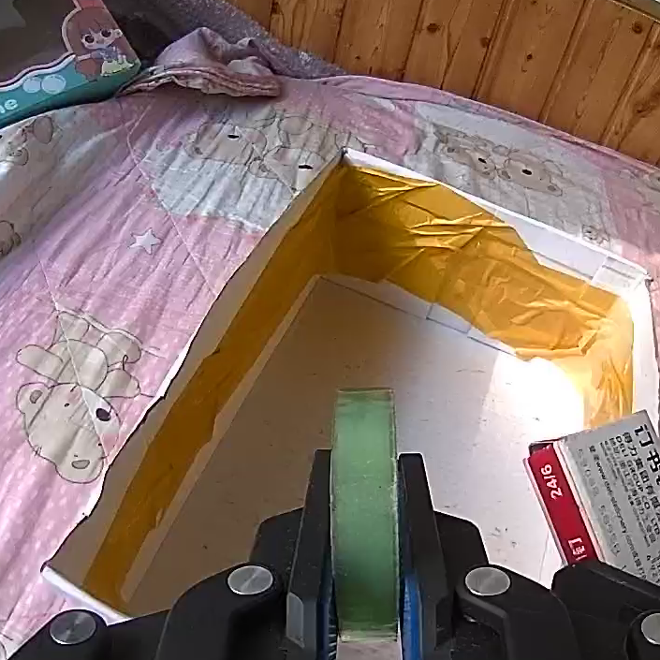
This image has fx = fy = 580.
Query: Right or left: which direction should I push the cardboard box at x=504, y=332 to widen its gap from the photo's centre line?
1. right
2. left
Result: 1.
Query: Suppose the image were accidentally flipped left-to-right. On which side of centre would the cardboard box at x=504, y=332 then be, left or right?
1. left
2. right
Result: 1.
